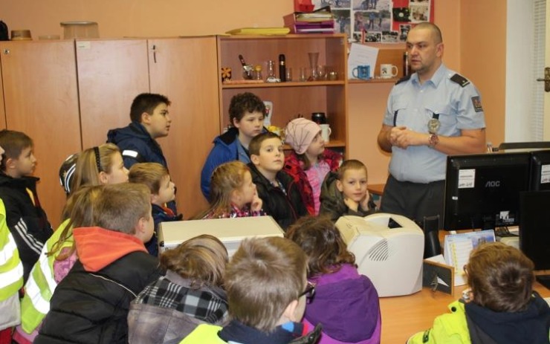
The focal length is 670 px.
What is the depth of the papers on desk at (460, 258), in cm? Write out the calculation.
Endpoints: (465, 232), (465, 284)
Actual size ≈ 21.8 cm
Size in pixels = 284 - 232 = 52 px
Distance from the camera = focal length * actual size / size in pixels = 670 * 21.8 / 52 = 280.9 cm
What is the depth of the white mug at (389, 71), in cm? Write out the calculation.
Endpoints: (379, 71), (398, 71)
Actual size ≈ 14.7 cm
Size in pixels = 398 - 379 = 19 px
Distance from the camera = focal length * actual size / size in pixels = 670 * 14.7 / 19 = 518.4 cm
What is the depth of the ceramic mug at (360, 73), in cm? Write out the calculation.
Endpoints: (351, 73), (370, 73)
Actual size ≈ 15.8 cm
Size in pixels = 370 - 351 = 19 px
Distance from the camera = focal length * actual size / size in pixels = 670 * 15.8 / 19 = 557.2 cm
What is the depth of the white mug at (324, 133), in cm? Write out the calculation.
Endpoints: (322, 124), (327, 143)
Actual size ≈ 15.2 cm
Size in pixels = sqrt((327 - 322)^2 + (143 - 124)^2) = 20 px
Distance from the camera = focal length * actual size / size in pixels = 670 * 15.2 / 20 = 509.2 cm
